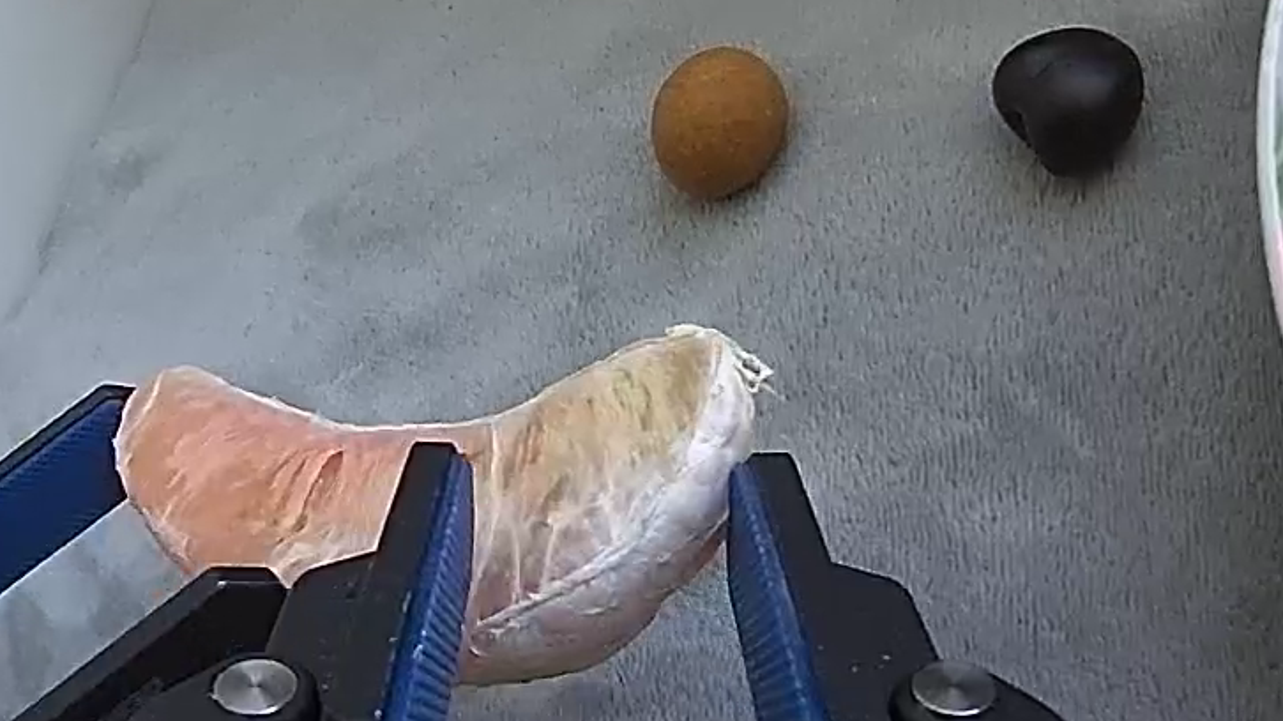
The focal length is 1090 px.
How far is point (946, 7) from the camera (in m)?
0.192
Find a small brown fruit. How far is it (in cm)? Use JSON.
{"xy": [718, 106], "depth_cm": 19.3}
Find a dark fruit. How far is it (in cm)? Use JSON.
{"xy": [1071, 91], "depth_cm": 15.3}
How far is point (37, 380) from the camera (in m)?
0.323
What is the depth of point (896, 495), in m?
0.158
